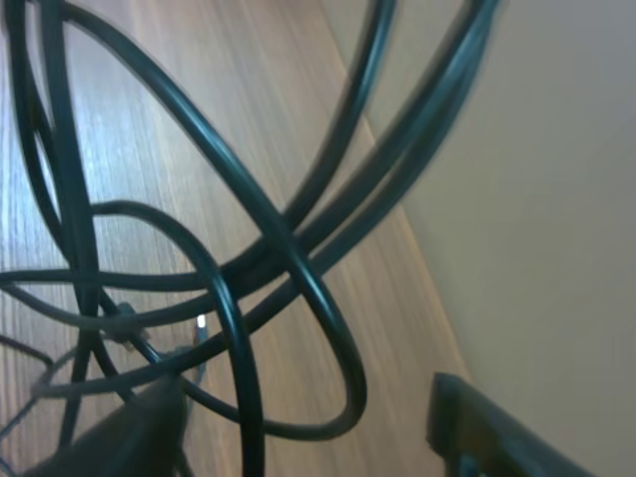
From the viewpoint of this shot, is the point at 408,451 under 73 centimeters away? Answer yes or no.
yes

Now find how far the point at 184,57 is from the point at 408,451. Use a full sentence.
The distance from the point at 408,451 to the point at 184,57 is 53.1 centimeters.

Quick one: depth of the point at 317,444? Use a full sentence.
The point at 317,444 lies at roughly 40.5 centimeters from the camera.

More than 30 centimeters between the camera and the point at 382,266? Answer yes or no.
yes

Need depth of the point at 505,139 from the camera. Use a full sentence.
The camera is separated from the point at 505,139 by 57.1 centimeters.

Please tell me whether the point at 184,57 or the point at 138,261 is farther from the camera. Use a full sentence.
Of the point at 184,57 and the point at 138,261, the more distant from the viewpoint is the point at 184,57.

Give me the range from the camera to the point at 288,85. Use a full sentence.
From the viewpoint of this photo, the point at 288,85 is 63.7 centimeters away.

